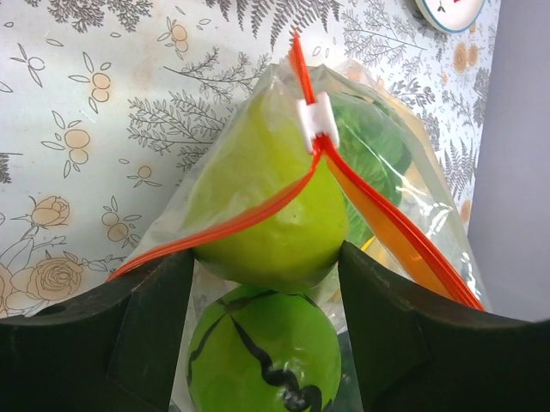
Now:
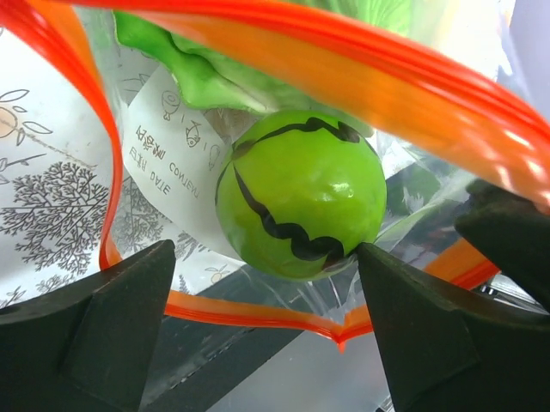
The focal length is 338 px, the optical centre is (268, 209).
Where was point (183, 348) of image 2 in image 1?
out of view
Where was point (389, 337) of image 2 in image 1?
on the gripper
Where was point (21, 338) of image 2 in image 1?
on the gripper
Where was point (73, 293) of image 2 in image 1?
on the gripper
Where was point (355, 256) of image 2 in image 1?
moved
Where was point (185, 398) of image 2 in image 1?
out of view
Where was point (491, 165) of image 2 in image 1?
moved
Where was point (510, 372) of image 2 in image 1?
on the gripper
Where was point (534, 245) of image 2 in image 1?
on the gripper
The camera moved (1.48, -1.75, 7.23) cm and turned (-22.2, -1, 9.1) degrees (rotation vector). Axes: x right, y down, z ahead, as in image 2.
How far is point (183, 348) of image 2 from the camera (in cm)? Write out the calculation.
In image 1: out of view, so can't triangulate
Depth by eye: about 24.9 cm
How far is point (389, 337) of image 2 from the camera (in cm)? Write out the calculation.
In image 1: it moves with the camera, so can't triangulate
Depth by eye: about 11.0 cm
